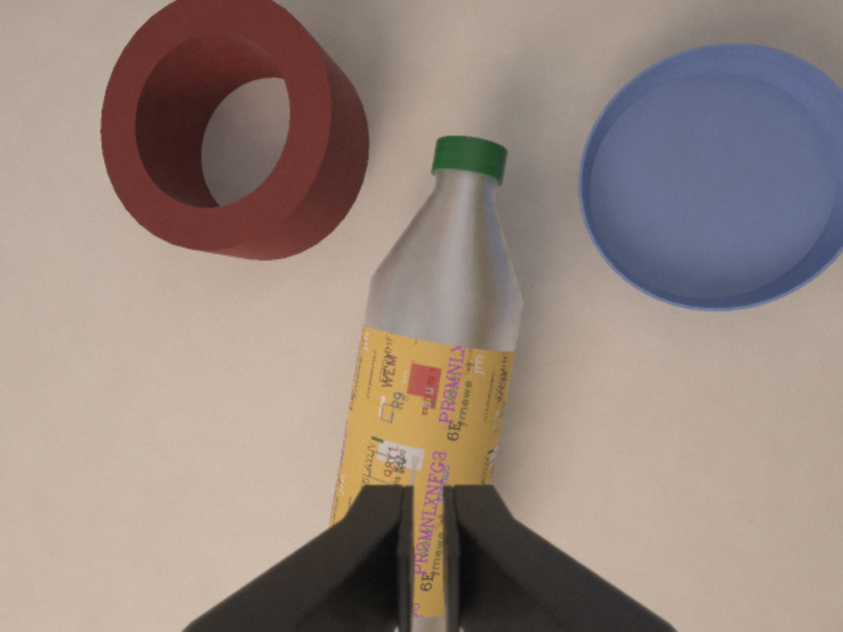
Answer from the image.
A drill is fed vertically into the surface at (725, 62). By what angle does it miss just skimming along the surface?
18°.
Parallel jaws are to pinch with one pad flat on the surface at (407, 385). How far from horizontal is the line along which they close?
86°.
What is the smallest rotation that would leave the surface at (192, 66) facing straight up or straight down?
90°.
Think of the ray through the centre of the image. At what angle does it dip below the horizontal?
77°.
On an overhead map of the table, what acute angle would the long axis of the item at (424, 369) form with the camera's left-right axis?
80°.
